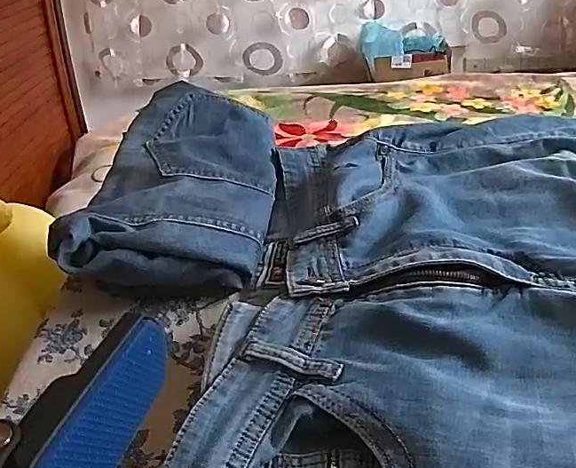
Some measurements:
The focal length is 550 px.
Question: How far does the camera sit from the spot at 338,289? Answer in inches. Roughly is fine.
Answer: Close to 14 inches.

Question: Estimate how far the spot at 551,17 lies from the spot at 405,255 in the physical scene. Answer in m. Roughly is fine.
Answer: Best guess: 2.05 meters.

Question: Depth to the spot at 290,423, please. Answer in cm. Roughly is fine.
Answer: Roughly 27 centimeters from the viewpoint.

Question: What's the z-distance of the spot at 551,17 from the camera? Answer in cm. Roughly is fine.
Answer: It's about 193 centimeters away.

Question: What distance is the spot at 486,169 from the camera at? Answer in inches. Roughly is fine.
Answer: 19 inches.

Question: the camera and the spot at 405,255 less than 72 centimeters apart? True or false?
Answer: true

